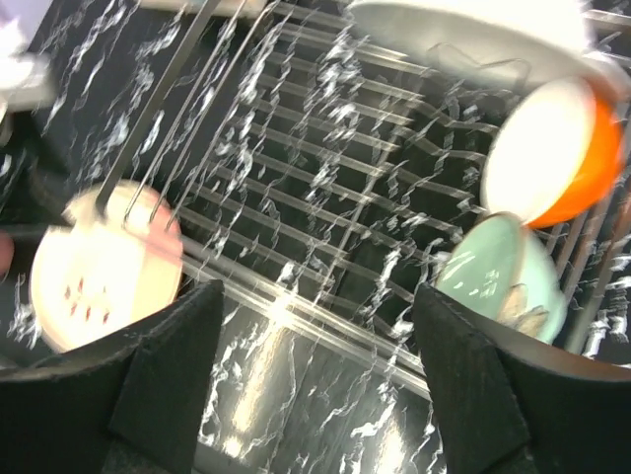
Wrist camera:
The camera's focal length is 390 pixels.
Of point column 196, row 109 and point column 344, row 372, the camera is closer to point column 344, row 372.
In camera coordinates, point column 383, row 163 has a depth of sixteen inches.
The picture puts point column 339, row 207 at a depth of sixteen inches.
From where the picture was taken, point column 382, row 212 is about sixteen inches away.
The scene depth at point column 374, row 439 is fourteen inches.
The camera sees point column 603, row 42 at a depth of fifteen inches.
